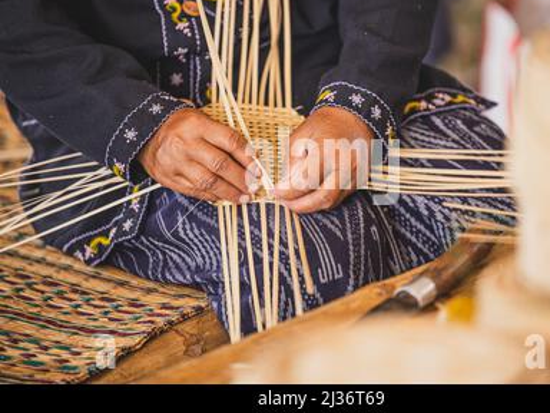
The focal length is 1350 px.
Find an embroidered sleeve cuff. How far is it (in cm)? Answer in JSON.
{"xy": [139, 135], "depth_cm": 165.0}
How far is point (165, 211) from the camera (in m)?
1.689
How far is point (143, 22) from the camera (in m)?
1.766
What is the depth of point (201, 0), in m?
1.771
